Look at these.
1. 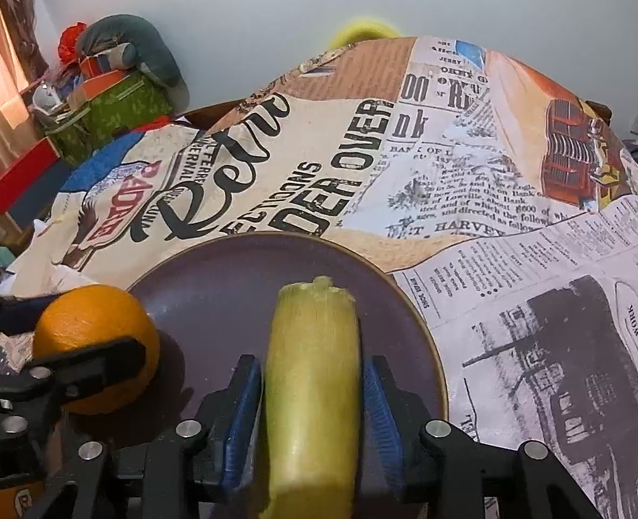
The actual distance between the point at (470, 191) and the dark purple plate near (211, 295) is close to 19 cm.
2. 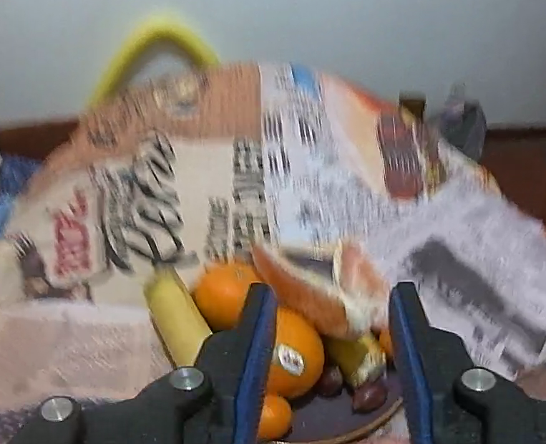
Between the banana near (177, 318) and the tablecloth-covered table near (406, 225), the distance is 29 cm.
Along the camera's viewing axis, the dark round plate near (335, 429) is 28 cm out.
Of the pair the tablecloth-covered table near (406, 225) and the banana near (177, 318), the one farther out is the tablecloth-covered table.
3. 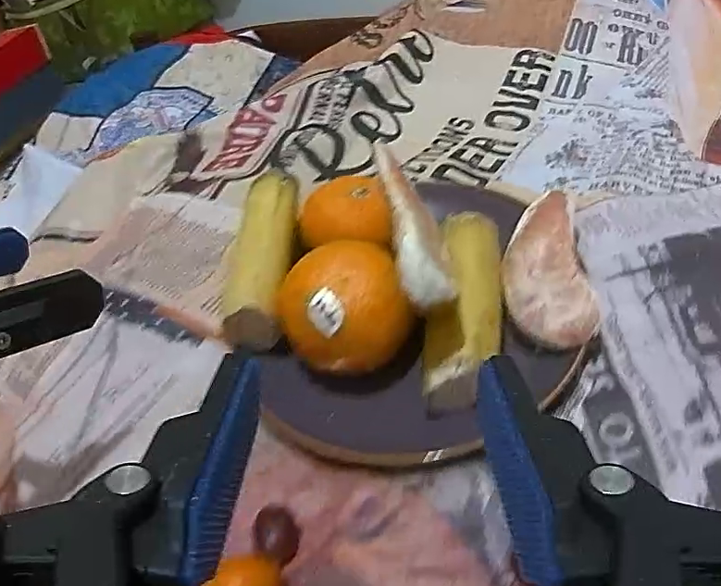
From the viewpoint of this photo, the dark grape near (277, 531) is 22 cm away.
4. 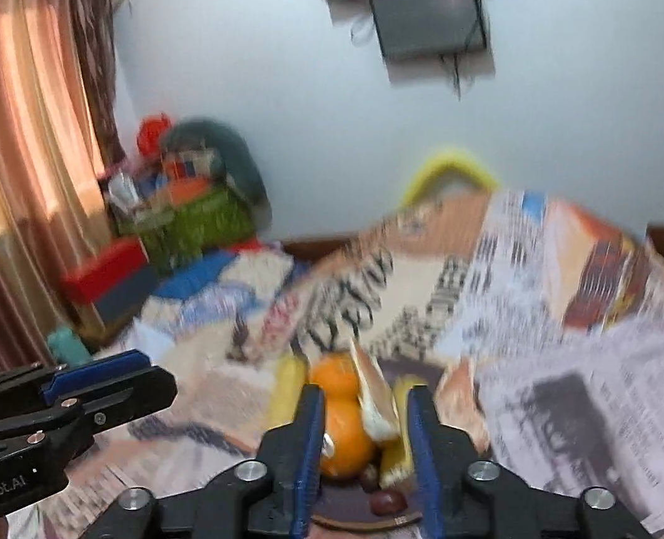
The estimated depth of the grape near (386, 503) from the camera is 25 cm.
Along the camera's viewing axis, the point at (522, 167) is 135 cm out.
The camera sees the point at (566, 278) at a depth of 49 cm.
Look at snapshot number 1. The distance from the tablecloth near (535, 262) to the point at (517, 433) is 10 cm.
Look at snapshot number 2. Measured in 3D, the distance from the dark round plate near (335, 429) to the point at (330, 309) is 9 cm.
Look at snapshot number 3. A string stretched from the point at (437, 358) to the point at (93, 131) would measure 89 cm.
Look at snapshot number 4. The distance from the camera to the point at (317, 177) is 173 cm.
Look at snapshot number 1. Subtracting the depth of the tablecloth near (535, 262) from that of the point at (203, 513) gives -6 cm.
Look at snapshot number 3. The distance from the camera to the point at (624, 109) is 46 cm.
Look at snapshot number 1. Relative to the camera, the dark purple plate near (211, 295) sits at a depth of 17 cm.
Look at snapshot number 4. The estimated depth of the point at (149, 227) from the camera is 163 cm.
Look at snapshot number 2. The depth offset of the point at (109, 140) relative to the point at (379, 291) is 31 cm.
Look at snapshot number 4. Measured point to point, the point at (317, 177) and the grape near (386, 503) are 160 cm apart.
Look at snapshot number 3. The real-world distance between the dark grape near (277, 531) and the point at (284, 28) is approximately 100 cm.
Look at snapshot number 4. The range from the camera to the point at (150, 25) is 166 cm.
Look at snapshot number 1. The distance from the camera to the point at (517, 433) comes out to 10 cm.
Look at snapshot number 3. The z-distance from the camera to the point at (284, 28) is 101 cm.
